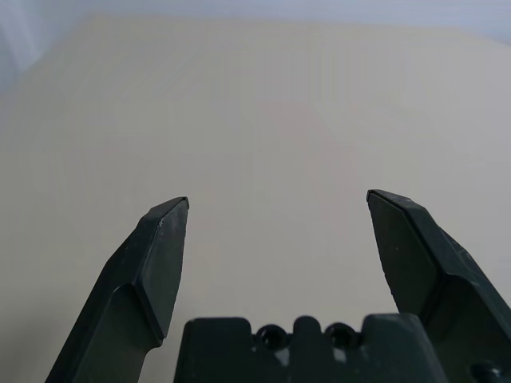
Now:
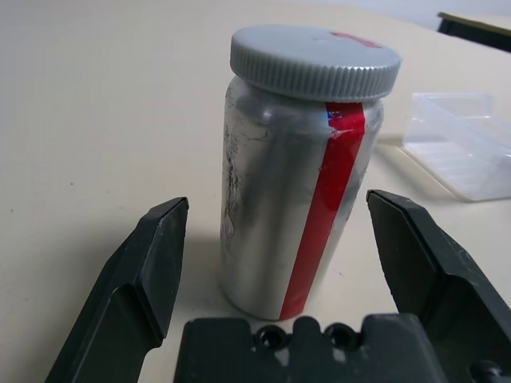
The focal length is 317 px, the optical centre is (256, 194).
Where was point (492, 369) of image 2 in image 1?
on the gripper
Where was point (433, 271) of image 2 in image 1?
on the gripper
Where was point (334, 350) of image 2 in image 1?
on the gripper
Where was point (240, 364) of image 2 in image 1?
on the gripper
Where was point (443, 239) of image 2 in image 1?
on the gripper
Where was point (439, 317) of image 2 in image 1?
on the gripper
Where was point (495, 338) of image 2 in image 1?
on the gripper
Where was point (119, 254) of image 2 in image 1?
on the gripper
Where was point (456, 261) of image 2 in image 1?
on the gripper
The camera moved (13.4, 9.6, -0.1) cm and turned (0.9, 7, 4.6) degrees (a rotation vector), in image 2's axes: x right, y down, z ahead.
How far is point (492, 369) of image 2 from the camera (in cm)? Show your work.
Match in image 1: it moves with the camera, so can't triangulate
Estimated depth: about 5.9 cm
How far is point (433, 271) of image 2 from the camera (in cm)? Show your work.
Match in image 1: it moves with the camera, so can't triangulate
Estimated depth: about 7.9 cm
